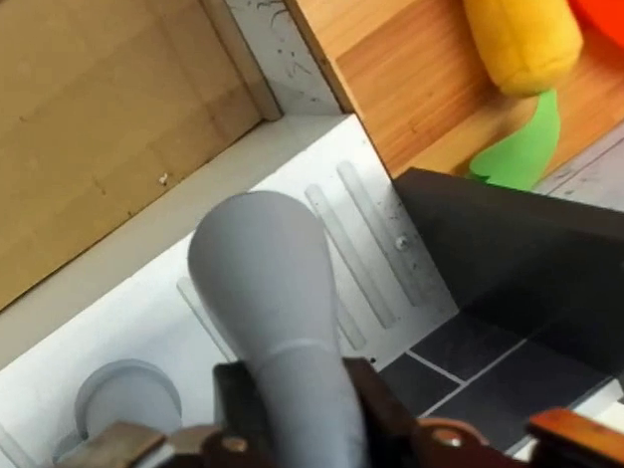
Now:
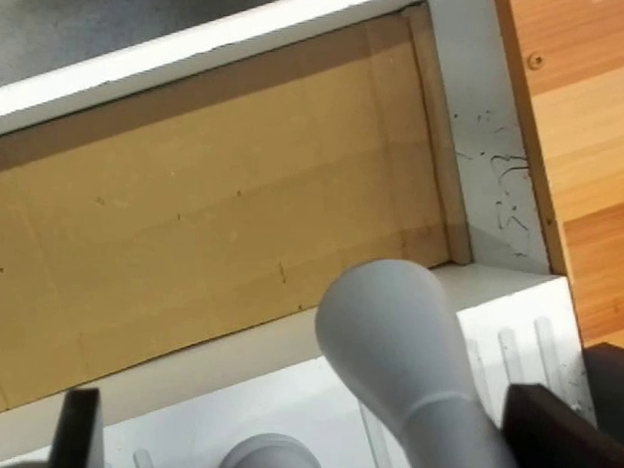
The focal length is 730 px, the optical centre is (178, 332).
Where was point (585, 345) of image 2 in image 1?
[393, 176]
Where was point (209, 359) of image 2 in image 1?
[44, 302]
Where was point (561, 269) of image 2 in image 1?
[349, 106]
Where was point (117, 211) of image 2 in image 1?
out of view
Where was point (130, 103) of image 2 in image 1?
out of view
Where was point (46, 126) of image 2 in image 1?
out of view
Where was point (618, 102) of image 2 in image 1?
out of view
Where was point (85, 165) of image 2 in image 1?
out of view
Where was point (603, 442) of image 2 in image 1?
on the gripper
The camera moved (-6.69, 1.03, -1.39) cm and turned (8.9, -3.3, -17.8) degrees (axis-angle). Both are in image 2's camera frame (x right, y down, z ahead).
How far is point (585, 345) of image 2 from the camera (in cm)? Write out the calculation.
In image 1: (393, 176)
Lens distortion: small
Corrected for the turn = (393, 176) rotated by (-8.9, 3.3, 17.8) degrees = (456, 368)
Disparity in x = 456 - 585 = -129 px
Pixels from centre = 456 - 178 = 278 px
Depth = (focal length · move right - pixels from centre · move ahead) / disparity = (730 · (-6.69) - 278 · (-1.39)) / (-129) = (-4883.7 - (-386.42)) / (-129) = -4497.28 / (-129) = 34.9 cm
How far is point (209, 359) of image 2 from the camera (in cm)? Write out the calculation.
In image 1: (44, 302)
Lens distortion: small
Corrected for the turn = (44, 302) rotated by (-8.9, 3.3, 17.8) degrees = (84, 381)
Disparity in x = 84 - 209 = -125 px
Pixels from centre = 84 - 178 = -94 px
Depth = (focal length · move right - pixels from centre · move ahead) / disparity = (730 · (-6.69) - (-94) · (-1.39)) / (-125) = (-4883.7 - 130.66) / (-125) = -5014.36 / (-125) = 40.1 cm
